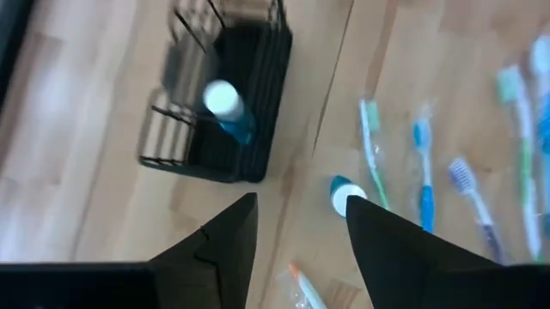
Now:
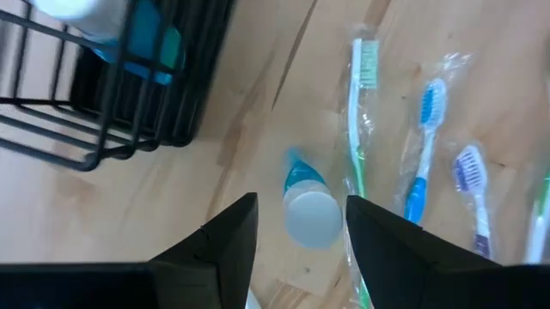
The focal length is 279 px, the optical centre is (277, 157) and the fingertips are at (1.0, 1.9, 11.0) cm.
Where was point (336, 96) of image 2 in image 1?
[355, 138]
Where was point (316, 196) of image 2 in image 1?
[348, 188]
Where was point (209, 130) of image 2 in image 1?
[272, 171]
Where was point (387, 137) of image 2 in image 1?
[395, 161]
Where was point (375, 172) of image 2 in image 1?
[392, 184]
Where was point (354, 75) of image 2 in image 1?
[364, 122]
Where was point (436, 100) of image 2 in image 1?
[422, 130]
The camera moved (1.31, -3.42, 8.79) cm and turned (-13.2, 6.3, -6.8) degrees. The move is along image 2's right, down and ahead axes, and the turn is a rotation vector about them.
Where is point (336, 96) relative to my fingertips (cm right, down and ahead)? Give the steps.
Same point in image 1: (355, 138)
Lens distortion: small
Without the rotation = (355, 138) rotated by (13.2, -6.3, 6.8) degrees = (331, 81)
Shift in y = 81 - 96 = -15 px
Pixels from centre = 81 - 157 = -76 px
Depth = (focal length · move down - pixels from centre · move ahead) / shift = (279 · (-3.42) - (-76) · 8.79) / (-15) = (-954.18 - (-668.04)) / (-15) = -286.14 / (-15) = 19.1 cm
Right of the camera = (x - centre x) · depth / focal length = (336 - 277) · 19.1 / 279 = 4.0 cm
Down from the camera = (y - centre y) · depth / focal length = (96 - 157) · 19.1 / 279 = -4.2 cm
From the fingertips = (right, down, depth) - fingertips = (4.0, -4.2, 19.1) - (1.0, 1.9, 11.0) = (3.0, -6.1, 8.1) cm
Between the fingers? no
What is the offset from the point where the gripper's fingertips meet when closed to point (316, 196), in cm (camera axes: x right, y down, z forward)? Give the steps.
Same point in image 1: (348, 188)
Lens distortion: small
Without the rotation = (348, 188) rotated by (13.2, -6.3, 6.8) degrees = (316, 130)
Shift in y = 130 - 196 = -66 px
Pixels from centre = 130 - 157 = -27 px
Depth = (focal length · move down - pixels from centre · move ahead) / shift = (279 · (-3.42) - (-27) · 8.79) / (-66) = (-954.18 - (-237.33)) / (-66) = -716.85 / (-66) = 10.9 cm
Right of the camera = (x - centre x) · depth / focal length = (316 - 277) · 10.9 / 279 = 1.5 cm
Down from the camera = (y - centre y) · depth / focal length = (196 - 157) · 10.9 / 279 = 1.5 cm
From the fingertips = (right, down, depth) - fingertips = (1.5, 1.5, 10.9) - (1.0, 1.9, 11.0) = (0.5, -0.4, -0.1) cm
Between the fingers? yes
